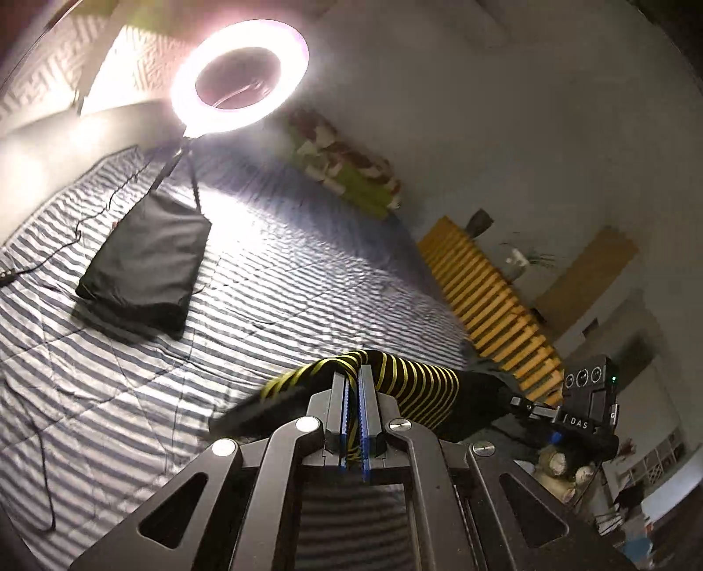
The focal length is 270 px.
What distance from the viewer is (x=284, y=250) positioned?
0.72 meters

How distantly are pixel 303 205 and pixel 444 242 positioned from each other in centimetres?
105.1

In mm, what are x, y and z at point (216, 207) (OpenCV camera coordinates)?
(-380, -256, 660)

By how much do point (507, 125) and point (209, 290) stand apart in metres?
1.97

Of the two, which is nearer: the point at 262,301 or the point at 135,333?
the point at 135,333

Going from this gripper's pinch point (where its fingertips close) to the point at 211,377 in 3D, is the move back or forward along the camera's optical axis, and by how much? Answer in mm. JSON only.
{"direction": "forward", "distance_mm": 219}

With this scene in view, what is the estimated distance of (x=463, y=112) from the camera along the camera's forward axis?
1356mm

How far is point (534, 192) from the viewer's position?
156.6cm

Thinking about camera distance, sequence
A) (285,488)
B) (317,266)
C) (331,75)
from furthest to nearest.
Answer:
(331,75) > (317,266) > (285,488)

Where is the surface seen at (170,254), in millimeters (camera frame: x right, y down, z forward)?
(-309, -75, 380)

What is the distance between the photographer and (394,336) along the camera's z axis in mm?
779

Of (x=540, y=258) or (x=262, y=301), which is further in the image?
(x=540, y=258)

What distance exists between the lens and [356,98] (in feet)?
4.50

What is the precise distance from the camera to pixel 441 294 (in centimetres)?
144.0

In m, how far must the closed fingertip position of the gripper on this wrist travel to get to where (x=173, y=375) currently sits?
0.31

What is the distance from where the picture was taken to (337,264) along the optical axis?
2.889ft

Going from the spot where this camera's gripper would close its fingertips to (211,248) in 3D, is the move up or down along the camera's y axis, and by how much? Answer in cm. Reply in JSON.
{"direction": "up", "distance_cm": 14.7}

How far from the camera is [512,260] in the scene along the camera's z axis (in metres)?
1.82

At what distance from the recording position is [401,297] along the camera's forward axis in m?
1.02

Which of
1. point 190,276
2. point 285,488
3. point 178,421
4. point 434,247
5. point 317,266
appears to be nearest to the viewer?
point 285,488

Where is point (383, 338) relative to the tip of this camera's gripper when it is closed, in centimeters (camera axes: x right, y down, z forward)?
(8.3, 7.3, 59.9)

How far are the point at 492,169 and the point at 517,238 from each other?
57.3cm

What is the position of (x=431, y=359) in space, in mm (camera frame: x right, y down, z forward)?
(252, 194, 830)

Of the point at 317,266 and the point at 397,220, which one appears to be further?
the point at 397,220

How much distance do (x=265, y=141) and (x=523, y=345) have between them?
1709 millimetres

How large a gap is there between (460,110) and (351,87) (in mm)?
715

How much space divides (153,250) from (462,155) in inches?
72.19
